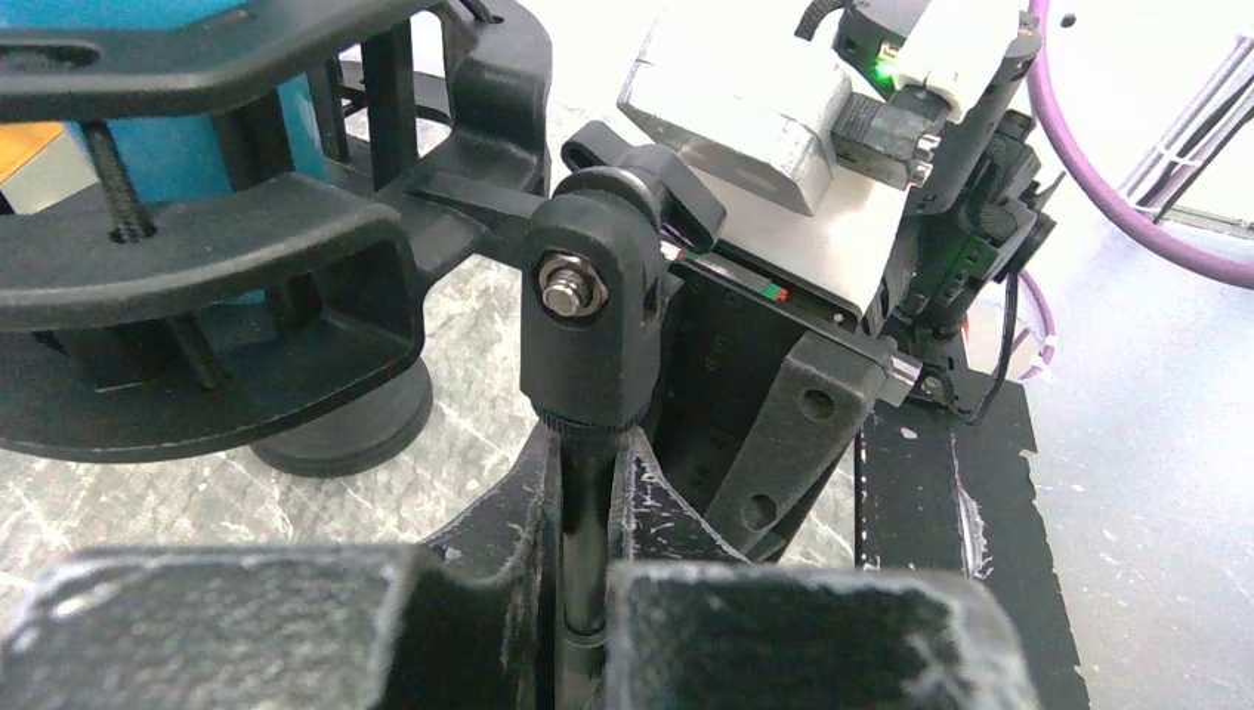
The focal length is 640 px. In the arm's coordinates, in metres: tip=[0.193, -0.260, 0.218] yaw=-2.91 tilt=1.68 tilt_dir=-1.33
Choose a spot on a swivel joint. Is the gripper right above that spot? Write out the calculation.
Swivel joint: pixel (592, 317)
Spot straight below the gripper: (599, 434)
Gap right in the picture ≈ -0.004 m
Gap up in the picture ≈ -0.020 m, ignoring height (the point only appears above the landing spot because of the viewpoint)
Picture right, in the arm's axes = (cos(yaw), sin(yaw)) = (cos(-2.91), sin(-2.91)) = (-0.973, -0.230)
Picture up, in the arm's axes = (-sin(yaw), cos(yaw)) = (0.230, -0.973)
Move = gap right × picture right + gap up × picture up = -0.004 × (-0.973, -0.230) + (-0.020) × (0.230, -0.973) = (-0.001, 0.020) m
Target = tip + move = (0.193, -0.260) + (-0.001, 0.020) = (0.192, -0.240) m
Length of the move = √((-0.001)² + 0.020²) = 0.02002 m
Lined up (within 0.02 m)? 0.02002 ≥ 0.02, so no
